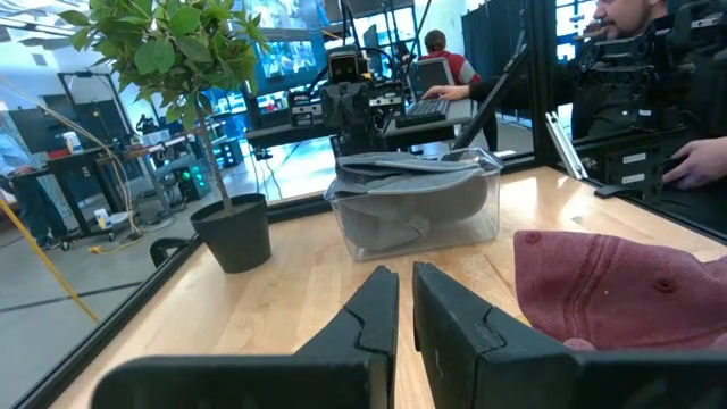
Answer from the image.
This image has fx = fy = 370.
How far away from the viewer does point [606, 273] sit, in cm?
19.4 centimeters, roughly.
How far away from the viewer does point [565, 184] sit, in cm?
64.9 centimeters, roughly.
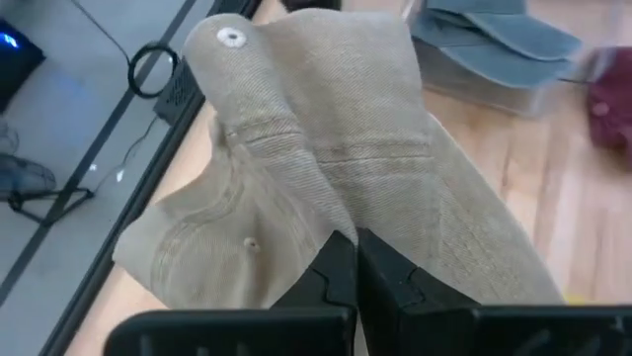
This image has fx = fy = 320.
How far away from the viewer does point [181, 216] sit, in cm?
14.0 centimeters, roughly.
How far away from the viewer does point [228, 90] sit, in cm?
11.0 centimeters, roughly.
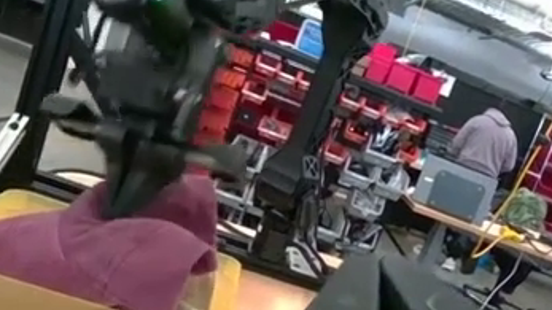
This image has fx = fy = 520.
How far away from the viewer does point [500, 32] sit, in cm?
416.1 centimeters, roughly.
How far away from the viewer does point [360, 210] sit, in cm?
207.1 centimeters, roughly.
